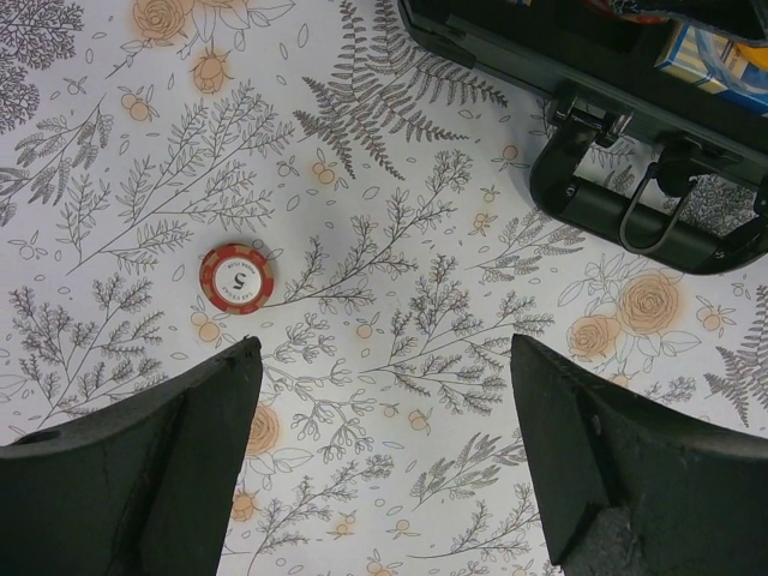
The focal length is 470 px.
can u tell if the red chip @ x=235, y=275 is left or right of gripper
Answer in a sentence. With the gripper as reference, the red chip @ x=235, y=275 sits to the left.
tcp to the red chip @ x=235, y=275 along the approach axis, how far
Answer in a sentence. Only counting the approach direction, the red chip @ x=235, y=275 is forward of the fingertip plane by 0.096 m.
